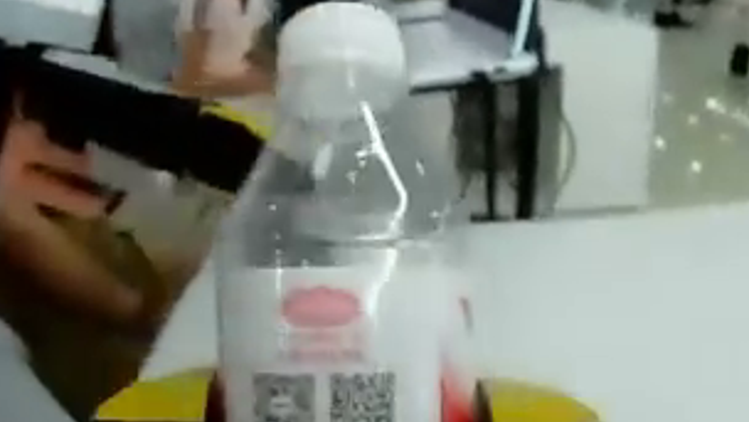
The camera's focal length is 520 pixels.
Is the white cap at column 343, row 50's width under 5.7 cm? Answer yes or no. Yes
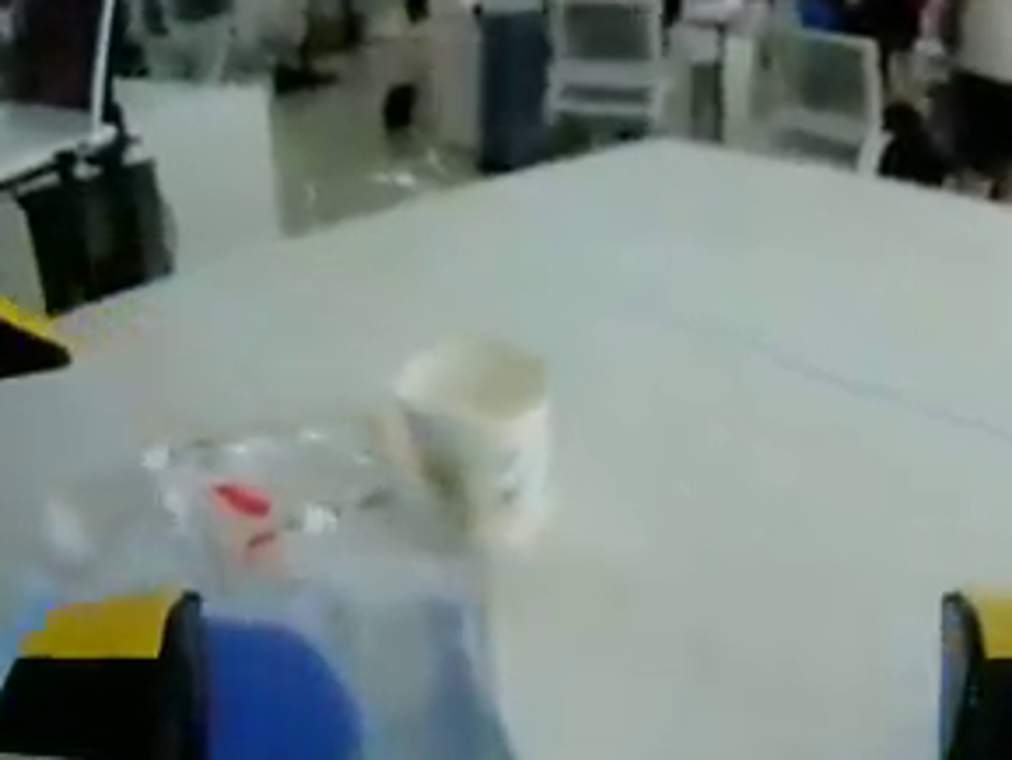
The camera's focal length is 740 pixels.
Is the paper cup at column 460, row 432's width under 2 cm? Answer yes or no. No
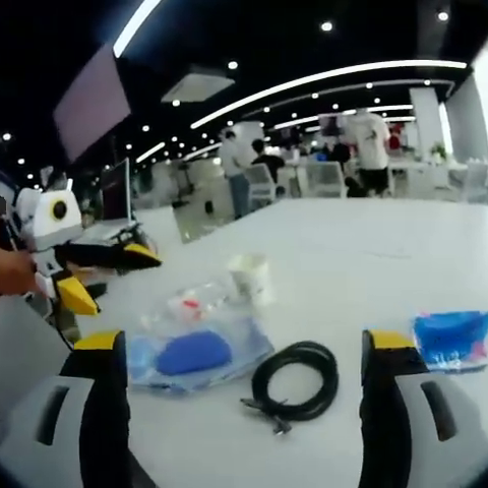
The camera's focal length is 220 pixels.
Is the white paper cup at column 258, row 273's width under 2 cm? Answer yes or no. No
